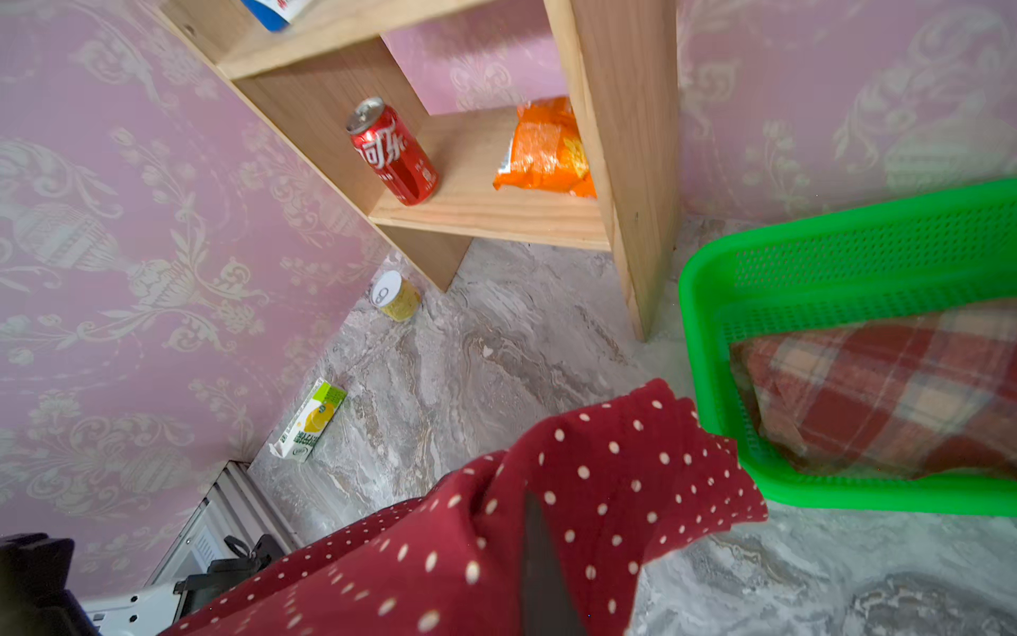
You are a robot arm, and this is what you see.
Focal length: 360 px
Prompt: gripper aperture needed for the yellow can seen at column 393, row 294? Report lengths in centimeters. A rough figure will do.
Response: 9 cm.

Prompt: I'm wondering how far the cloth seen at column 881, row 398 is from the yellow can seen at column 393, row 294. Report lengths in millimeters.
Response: 657 mm.

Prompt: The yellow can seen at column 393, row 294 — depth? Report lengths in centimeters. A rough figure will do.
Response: 67 cm.

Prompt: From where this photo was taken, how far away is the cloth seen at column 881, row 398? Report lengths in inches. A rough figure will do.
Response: 12 in.

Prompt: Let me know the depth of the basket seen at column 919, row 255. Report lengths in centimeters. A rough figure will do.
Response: 38 cm.

